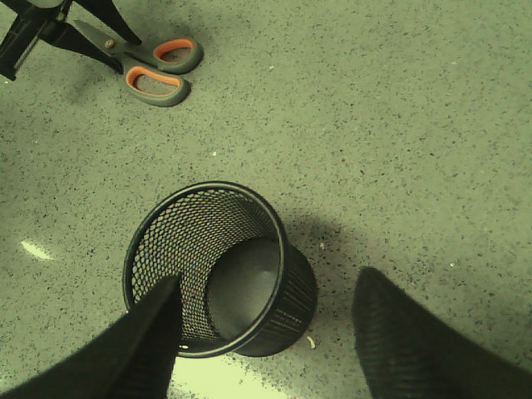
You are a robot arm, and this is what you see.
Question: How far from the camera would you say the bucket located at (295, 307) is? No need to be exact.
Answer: It's 0.23 m away.

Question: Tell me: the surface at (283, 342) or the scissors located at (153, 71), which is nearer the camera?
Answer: Pretty sure it's the surface at (283, 342).

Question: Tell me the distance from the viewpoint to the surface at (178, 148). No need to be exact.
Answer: That's 0.36 m.

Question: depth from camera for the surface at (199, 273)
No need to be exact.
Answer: 0.29 m from the camera.

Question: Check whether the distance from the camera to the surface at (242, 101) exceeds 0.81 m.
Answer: nope

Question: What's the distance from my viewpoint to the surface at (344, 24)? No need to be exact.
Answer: About 0.37 m.

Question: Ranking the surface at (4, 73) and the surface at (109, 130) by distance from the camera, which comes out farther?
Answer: My answer is the surface at (109, 130).

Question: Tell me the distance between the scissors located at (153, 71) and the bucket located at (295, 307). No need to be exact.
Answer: Looks like 0.27 m.

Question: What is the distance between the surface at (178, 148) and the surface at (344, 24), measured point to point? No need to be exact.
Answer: My estimate is 0.18 m.

